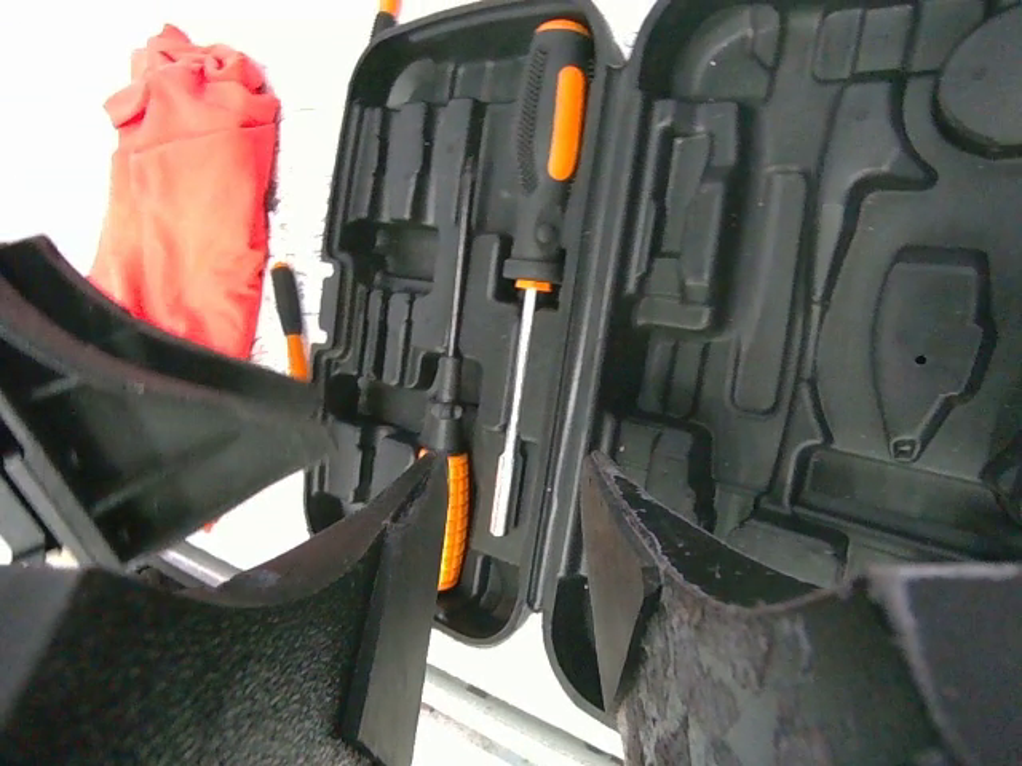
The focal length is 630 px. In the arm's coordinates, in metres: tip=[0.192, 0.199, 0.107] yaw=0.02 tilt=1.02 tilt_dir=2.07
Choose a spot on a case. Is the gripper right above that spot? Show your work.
Case: at (778, 331)
Spot straight below the gripper: (657, 442)
Gap right in the image ≈ 0.038 m
Gap up in the image ≈ 0.036 m
Image right, in the arm's axes = (cos(yaw), sin(yaw)) = (cos(0.02), sin(0.02)) = (1.000, 0.020)
Image up, in the arm's axes = (-sin(yaw), cos(yaw)) = (-0.020, 1.000)
Move = gap right × image right + gap up × image up = 0.038 × (1.000, 0.020) + 0.036 × (-0.020, 1.000) = (0.037, 0.037) m
Goal = tip + move = (0.192, 0.199) + (0.037, 0.037) = (0.229, 0.236) m
Distance to move = √(0.037² + 0.037²) = 0.052 m
Lined up (within 0.02 m)? 0.052 ≥ 0.02, so no
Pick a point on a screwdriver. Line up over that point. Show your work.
Screwdriver: at (551, 102)
Spot straight below the gripper: (657, 442)
Gap right in the image ≈ -0.036 m
Gap up in the image ≈ 0.122 m
Image right, in the arm's axes = (cos(yaw), sin(yaw)) = (cos(0.02), sin(0.02)) = (1.000, 0.020)
Image up, in the arm's axes = (-sin(yaw), cos(yaw)) = (-0.020, 1.000)
Move = gap right × image right + gap up × image up = -0.036 × (1.000, 0.020) + 0.122 × (-0.020, 1.000) = (-0.038, 0.121) m
Goal = tip + move = (0.192, 0.199) + (-0.038, 0.121) = (0.154, 0.320) m
Distance to move = √((-0.038)² + 0.121²) = 0.127 m
Lined up before moving (within 0.02 m)? 0.127 ≥ 0.02, so no
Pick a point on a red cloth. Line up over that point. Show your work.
Red cloth: at (182, 243)
Spot straight below the gripper: (657, 442)
Gap right in the image ≈ -0.325 m
Gap up in the image ≈ 0.112 m
Image right, in the arm's axes = (cos(yaw), sin(yaw)) = (cos(0.02), sin(0.02)) = (1.000, 0.020)
Image up, in the arm's axes = (-sin(yaw), cos(yaw)) = (-0.020, 1.000)
Move = gap right × image right + gap up × image up = -0.325 × (1.000, 0.020) + 0.112 × (-0.020, 1.000) = (-0.327, 0.105) m
Goal = tip + move = (0.192, 0.199) + (-0.327, 0.105) = (-0.135, 0.304) m
Distance to move = √((-0.327)² + 0.105²) = 0.343 m
Lined up before moving (within 0.02 m)? 0.343 ≥ 0.02, so no
